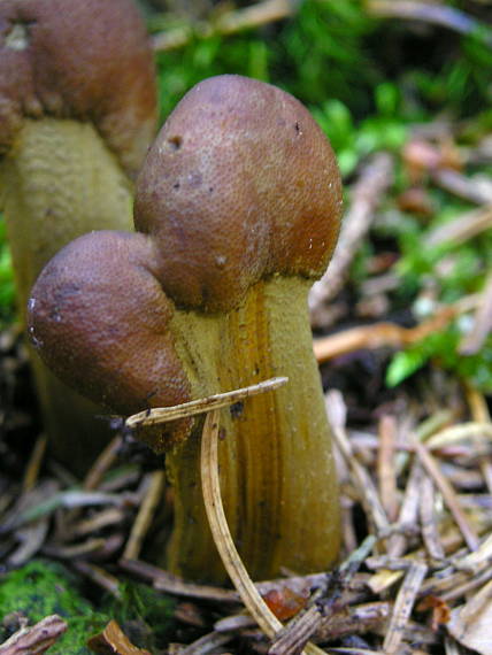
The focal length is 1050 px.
From end to end, how long is the mushroom at column 215, row 320?
[A] 0.011 m
[B] 0.077 m
[C] 0.021 m
[D] 0.041 m
D

What's the distance between the brown mushroom cap at column 238, row 192 and the mushroom at column 215, row 320?
0.012 m

How far does the camera sit from the mushroom at column 215, row 320?
[A] 0.048 m
[B] 0.089 m
B

open gripper how much for the mushroom at column 215, row 320?
0.022 m

I'm curious how wide the brown mushroom cap at column 238, row 192 is.
0.016 m

